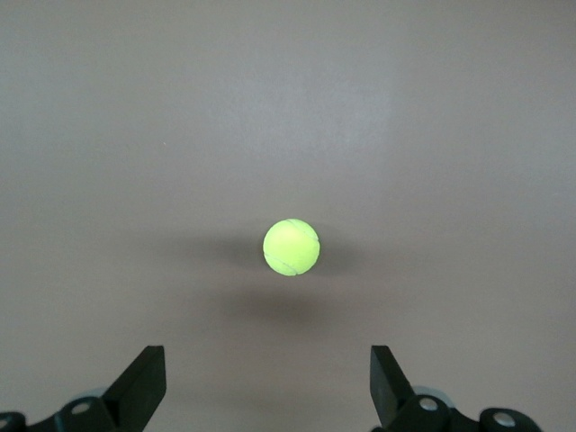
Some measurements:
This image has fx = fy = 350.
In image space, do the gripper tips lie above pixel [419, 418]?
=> Yes.
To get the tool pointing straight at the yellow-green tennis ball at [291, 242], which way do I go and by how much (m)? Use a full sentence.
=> Pointing the fingers straight at the yellow-green tennis ball at [291, 242] calls for a shift of 0.010 meters right and 0.016 meters up.
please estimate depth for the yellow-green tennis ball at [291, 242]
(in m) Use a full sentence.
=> Relative to the camera, the yellow-green tennis ball at [291, 242] sits at a depth of 0.396 meters.
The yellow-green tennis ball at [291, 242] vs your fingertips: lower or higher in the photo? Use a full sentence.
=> In the photo, the yellow-green tennis ball at [291, 242] appears higher than the fingertips.
